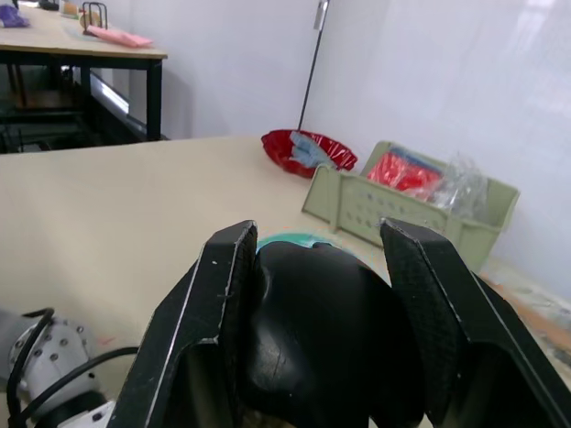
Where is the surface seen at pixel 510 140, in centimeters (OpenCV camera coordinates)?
(43.5, -14.1, 68.3)

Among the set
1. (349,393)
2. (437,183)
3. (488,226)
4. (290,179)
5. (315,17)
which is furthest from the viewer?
(315,17)

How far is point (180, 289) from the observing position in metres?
0.07

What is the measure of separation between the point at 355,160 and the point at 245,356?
31.49 inches

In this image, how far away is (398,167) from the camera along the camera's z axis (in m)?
0.71

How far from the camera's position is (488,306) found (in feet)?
0.20

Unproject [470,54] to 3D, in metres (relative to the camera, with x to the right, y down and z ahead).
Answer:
(0.377, -0.324, 0.718)

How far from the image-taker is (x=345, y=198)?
59.4 centimetres

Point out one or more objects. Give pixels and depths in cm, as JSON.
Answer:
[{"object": "black handle", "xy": [310, 344], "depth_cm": 6.7}]

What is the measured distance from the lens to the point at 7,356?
0.883 ft

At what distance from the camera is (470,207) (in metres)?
0.56

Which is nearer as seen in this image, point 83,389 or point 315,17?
point 83,389

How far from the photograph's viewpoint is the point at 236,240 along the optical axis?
80 mm

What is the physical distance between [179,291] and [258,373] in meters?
0.02

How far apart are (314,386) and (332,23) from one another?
1051 millimetres

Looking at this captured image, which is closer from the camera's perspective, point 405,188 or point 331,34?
point 405,188

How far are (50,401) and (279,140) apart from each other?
2.343 feet

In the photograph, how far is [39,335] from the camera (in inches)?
11.00
